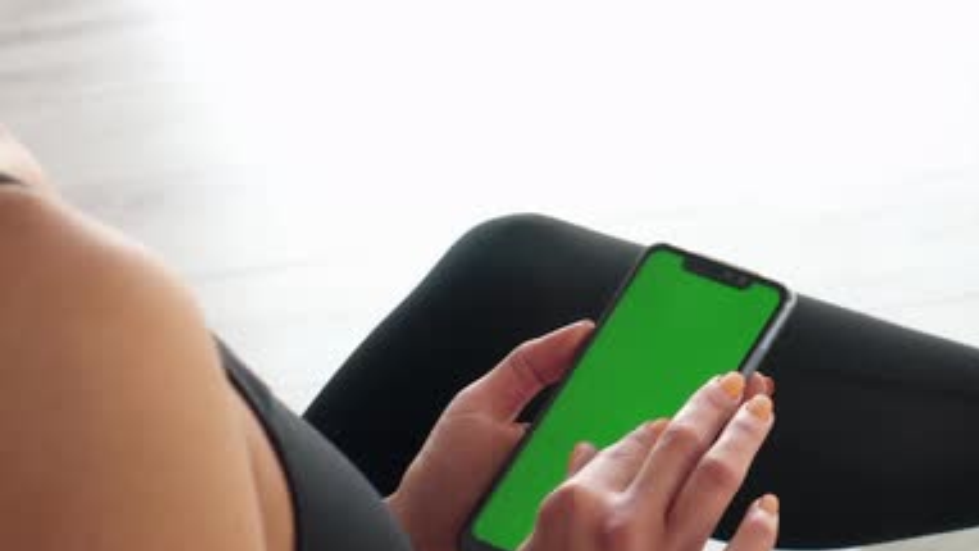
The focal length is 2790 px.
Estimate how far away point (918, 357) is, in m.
1.049
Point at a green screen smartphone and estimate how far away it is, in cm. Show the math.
Pixel: (631, 378)
Edge pixels: (460, 544), (744, 270)
Size in the image = √((744 − 460)² + (544 − 270)²) = 395 px
Physical size ≈ 14.3 cm
Distance = focal length × physical size / size in the image = 2790 × 14.3 / 395 = 101.0 cm
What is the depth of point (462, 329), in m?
1.066
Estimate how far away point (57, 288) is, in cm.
72.6
